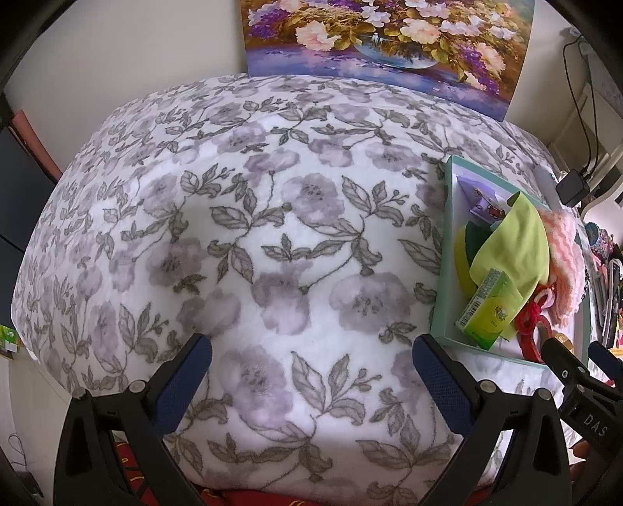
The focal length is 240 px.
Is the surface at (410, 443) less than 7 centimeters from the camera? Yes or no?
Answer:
no
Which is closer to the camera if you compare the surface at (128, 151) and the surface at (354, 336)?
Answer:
surface at (354, 336)
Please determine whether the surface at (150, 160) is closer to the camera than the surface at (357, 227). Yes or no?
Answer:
no
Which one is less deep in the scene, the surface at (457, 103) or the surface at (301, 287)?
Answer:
surface at (301, 287)
